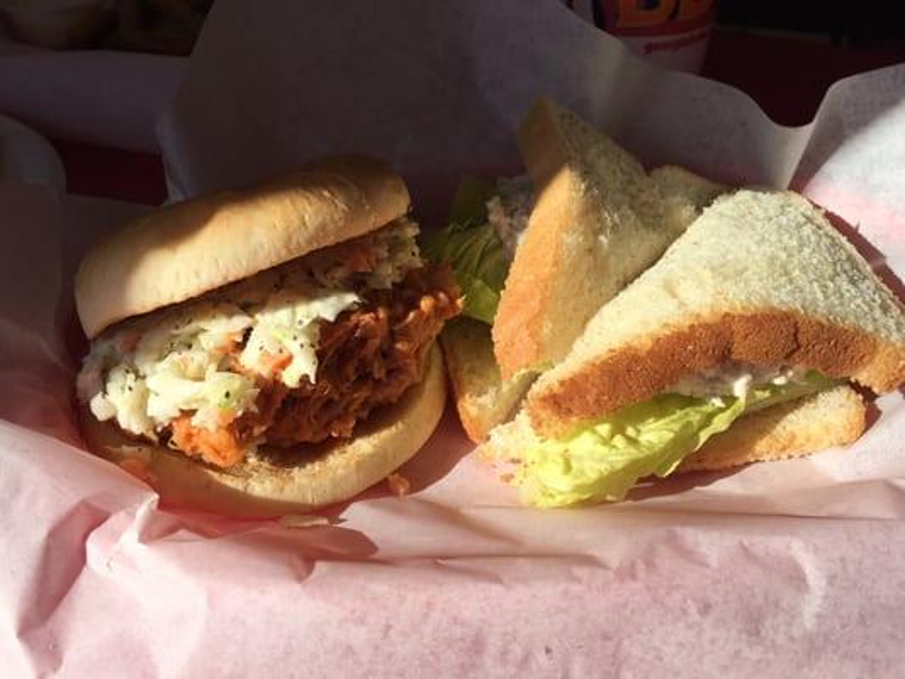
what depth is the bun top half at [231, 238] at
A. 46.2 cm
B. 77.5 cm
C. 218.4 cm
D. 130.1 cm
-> A.
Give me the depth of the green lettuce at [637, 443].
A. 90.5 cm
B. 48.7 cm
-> B.
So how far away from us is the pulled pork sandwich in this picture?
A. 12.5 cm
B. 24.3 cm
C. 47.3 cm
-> C.
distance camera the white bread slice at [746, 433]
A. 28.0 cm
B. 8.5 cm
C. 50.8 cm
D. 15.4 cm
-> C.
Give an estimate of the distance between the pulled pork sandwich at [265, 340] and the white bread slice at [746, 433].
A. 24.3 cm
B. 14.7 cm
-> B.
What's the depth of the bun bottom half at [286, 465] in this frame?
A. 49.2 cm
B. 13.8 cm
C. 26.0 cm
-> A.
